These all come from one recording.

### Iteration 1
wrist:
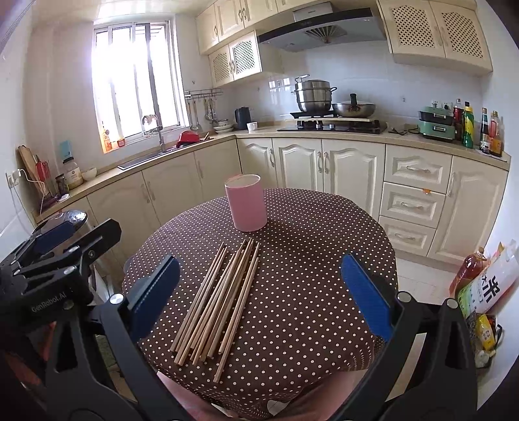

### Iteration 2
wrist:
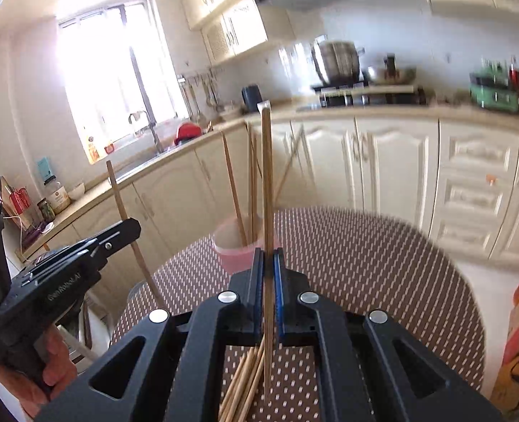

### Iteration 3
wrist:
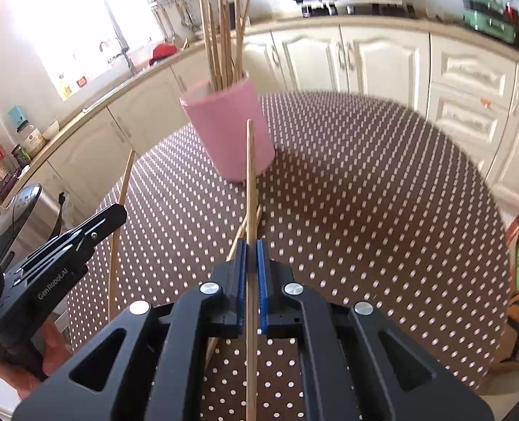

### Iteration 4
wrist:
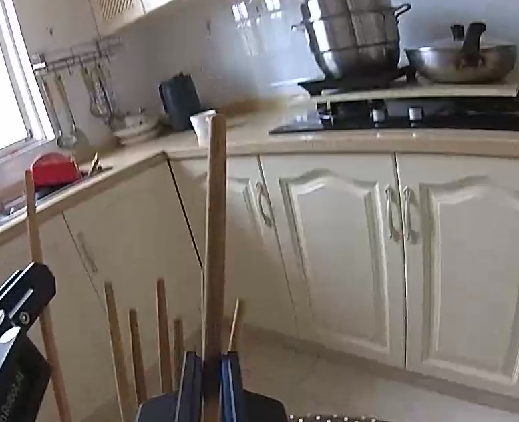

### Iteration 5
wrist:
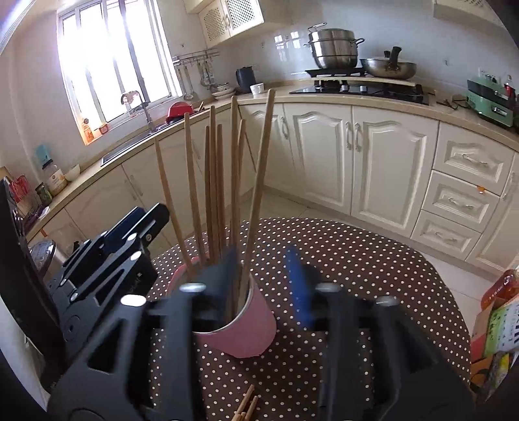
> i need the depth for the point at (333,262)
25.6 centimetres.
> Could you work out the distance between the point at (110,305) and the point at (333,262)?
25.9 centimetres.
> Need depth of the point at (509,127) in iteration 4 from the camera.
78.8 centimetres.
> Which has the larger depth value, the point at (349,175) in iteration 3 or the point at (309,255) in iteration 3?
The point at (349,175) in iteration 3.
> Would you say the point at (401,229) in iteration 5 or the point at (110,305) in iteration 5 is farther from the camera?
The point at (401,229) in iteration 5.
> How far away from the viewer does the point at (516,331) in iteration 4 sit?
84.9 centimetres.
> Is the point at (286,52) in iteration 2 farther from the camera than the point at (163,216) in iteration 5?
Yes.
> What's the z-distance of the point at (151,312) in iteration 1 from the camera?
7.0 centimetres.
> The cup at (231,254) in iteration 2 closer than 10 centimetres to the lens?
No.
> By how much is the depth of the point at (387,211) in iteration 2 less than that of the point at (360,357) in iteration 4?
20.2 centimetres.
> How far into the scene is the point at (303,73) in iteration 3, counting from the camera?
103.7 centimetres.
